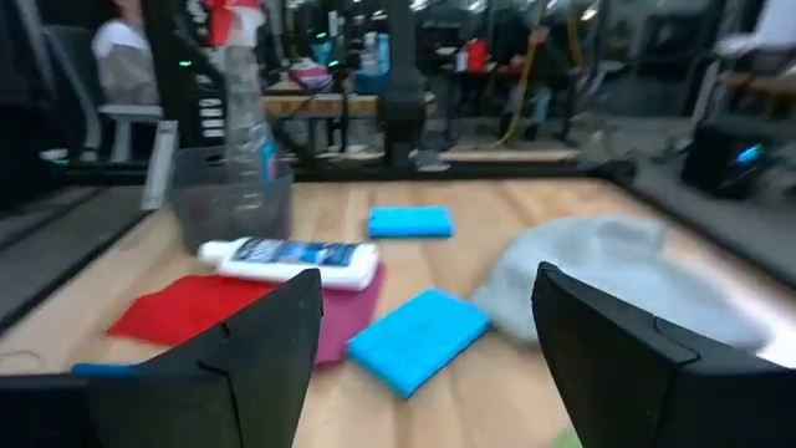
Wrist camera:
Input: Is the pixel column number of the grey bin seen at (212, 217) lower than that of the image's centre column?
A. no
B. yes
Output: B
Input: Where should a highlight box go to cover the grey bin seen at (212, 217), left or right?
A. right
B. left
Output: B
